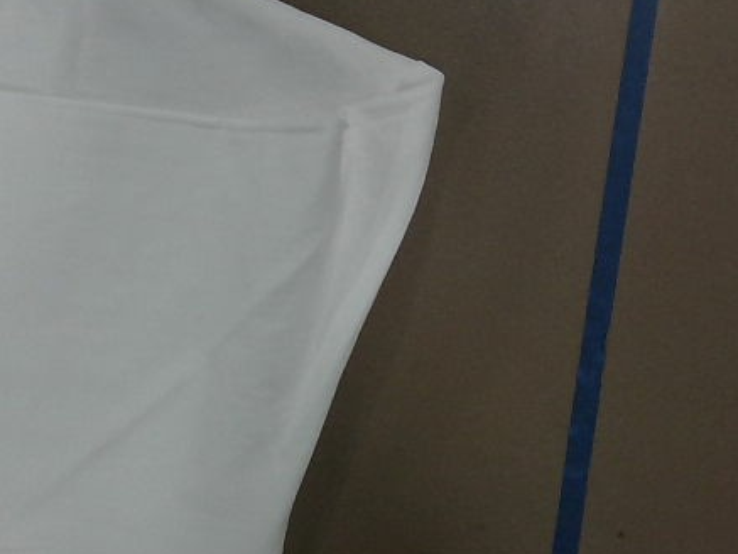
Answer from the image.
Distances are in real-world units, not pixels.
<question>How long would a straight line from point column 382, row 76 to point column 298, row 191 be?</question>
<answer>That's roughly 2.2 inches.</answer>
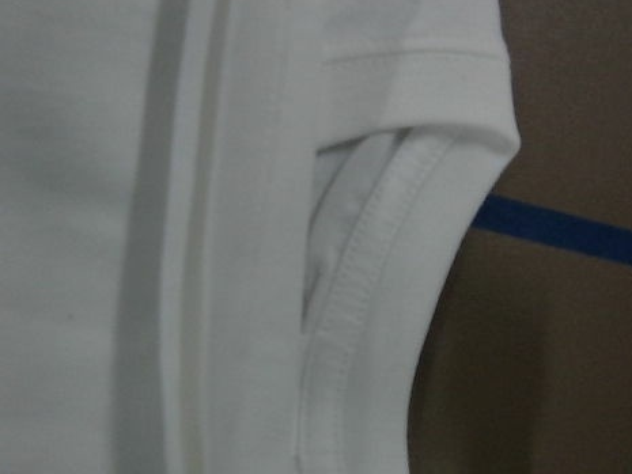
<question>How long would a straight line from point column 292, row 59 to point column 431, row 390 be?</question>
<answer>That's roughly 3.5 inches.</answer>
